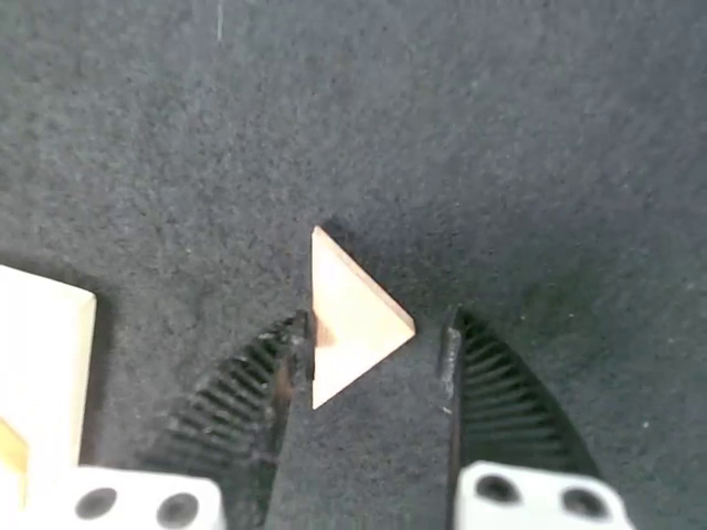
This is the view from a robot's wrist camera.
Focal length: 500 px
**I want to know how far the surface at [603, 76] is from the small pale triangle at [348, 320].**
approx. 7.5 centimeters

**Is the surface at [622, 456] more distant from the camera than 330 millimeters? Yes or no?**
no

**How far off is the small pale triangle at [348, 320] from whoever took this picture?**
approx. 12.0 centimeters

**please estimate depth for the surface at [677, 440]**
approx. 13.9 centimeters

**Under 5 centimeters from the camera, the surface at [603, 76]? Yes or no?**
no

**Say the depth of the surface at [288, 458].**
approx. 14.7 centimeters

